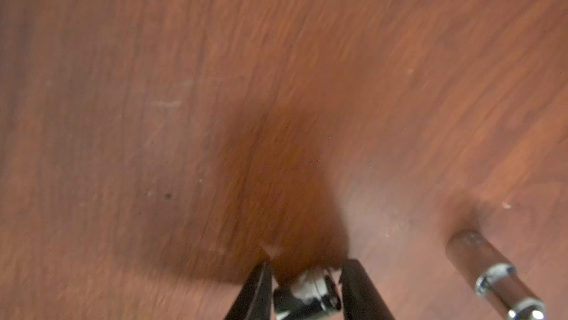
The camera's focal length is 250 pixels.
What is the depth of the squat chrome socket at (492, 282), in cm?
9.2
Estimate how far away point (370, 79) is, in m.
0.077
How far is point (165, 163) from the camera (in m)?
0.076
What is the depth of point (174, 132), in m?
0.074
